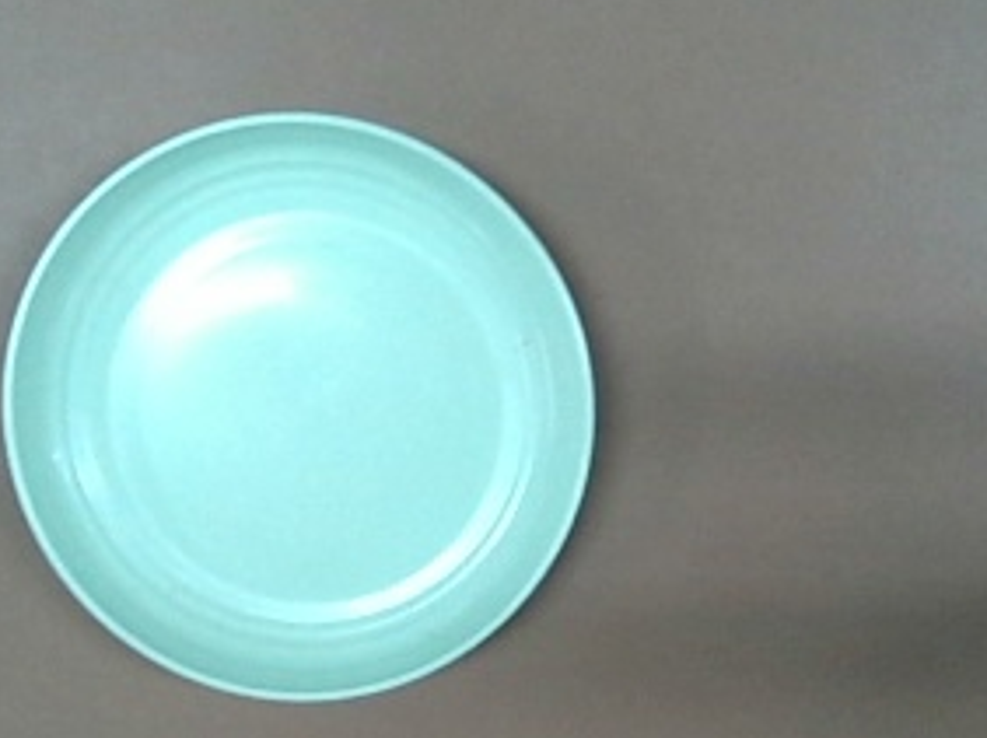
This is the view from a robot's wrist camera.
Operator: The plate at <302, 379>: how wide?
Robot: 19.9 centimeters
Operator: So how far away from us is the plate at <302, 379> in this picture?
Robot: 47.4 centimeters
